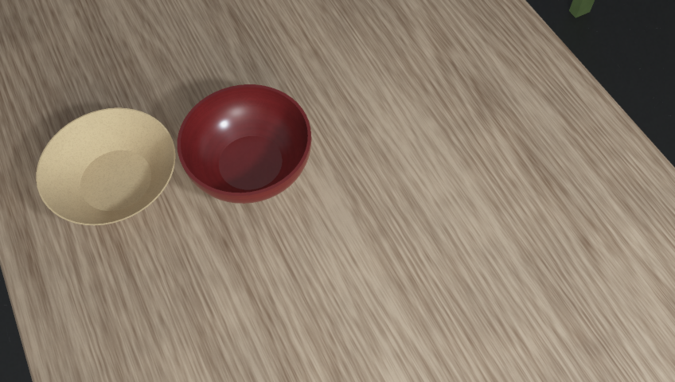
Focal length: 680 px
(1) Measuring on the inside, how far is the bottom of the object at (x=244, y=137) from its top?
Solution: approx. 2 inches
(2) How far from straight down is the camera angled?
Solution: approx. 30°
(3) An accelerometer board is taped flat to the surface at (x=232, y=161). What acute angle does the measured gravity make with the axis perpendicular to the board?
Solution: approx. 0°
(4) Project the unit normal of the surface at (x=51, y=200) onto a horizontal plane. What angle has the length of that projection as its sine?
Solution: approx. 47°
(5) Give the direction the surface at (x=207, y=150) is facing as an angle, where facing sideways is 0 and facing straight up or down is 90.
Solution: approx. 51°
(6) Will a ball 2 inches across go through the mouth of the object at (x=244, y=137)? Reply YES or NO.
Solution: YES
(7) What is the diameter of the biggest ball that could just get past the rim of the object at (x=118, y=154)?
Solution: approx. 5 inches
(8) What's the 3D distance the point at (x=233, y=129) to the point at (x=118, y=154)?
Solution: approx. 5 inches
